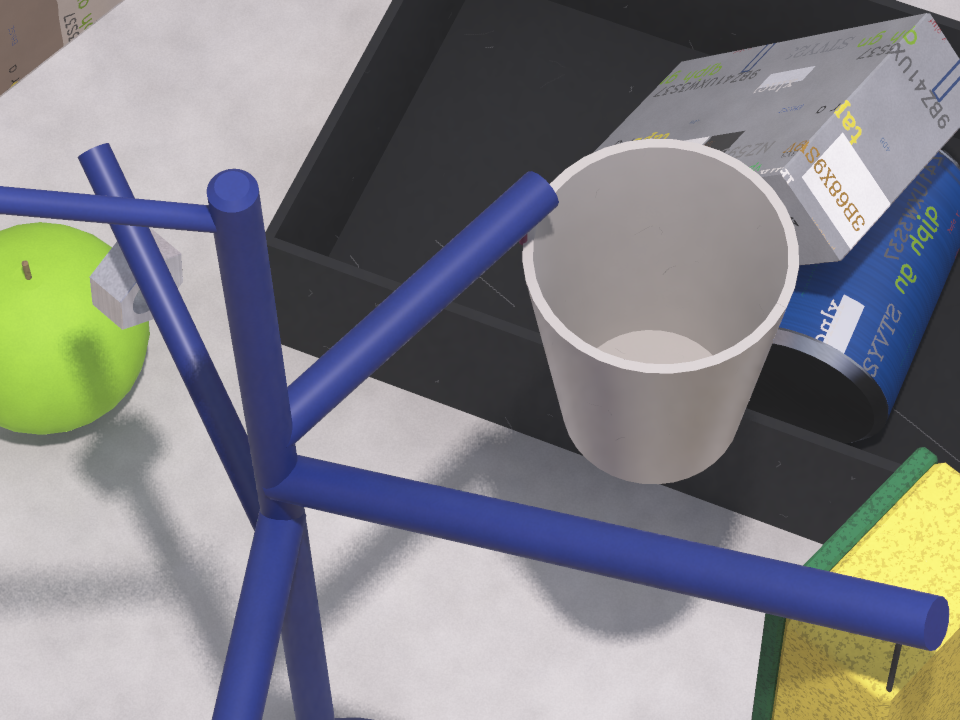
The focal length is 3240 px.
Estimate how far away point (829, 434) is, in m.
1.250
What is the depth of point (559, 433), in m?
1.262
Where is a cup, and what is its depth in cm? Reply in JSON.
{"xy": [659, 295], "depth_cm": 98.9}
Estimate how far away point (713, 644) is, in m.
1.227
